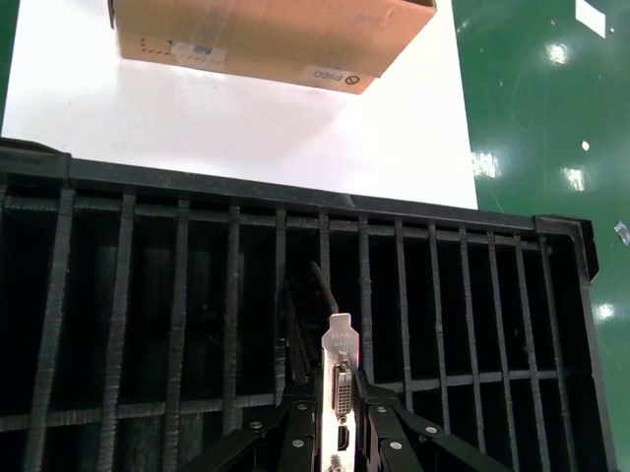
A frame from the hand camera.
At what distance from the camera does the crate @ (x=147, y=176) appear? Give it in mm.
268 mm.

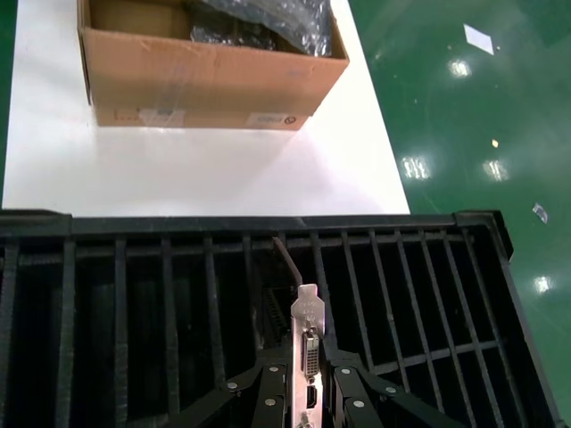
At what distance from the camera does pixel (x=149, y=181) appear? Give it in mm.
468 mm.

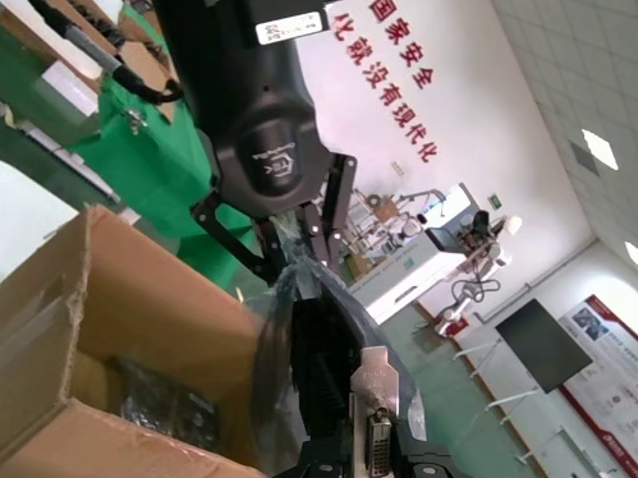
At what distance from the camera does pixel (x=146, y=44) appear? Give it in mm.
1702 mm.

